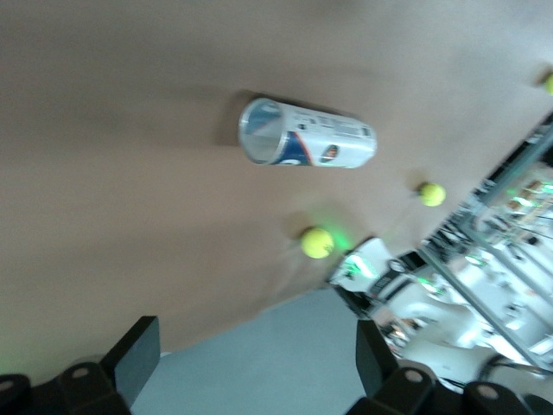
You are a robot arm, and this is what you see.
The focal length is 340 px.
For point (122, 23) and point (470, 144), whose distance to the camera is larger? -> Point (470, 144).
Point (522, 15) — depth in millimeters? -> 618 mm.
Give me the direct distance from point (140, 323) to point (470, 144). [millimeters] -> 1075 mm.
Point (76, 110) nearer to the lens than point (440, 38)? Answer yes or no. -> Yes.
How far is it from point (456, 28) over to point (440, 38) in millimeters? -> 35 mm.
